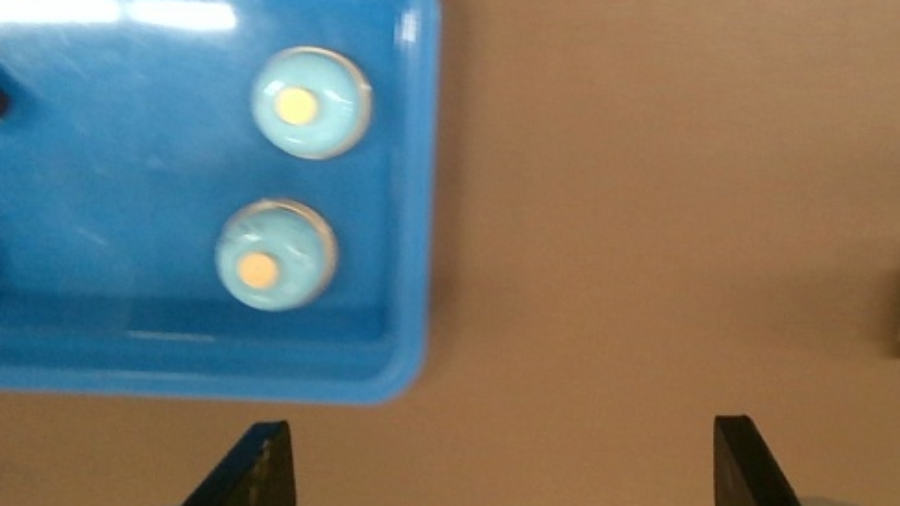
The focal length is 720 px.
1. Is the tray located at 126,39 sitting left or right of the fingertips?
left
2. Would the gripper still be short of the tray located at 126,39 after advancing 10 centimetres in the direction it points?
Yes
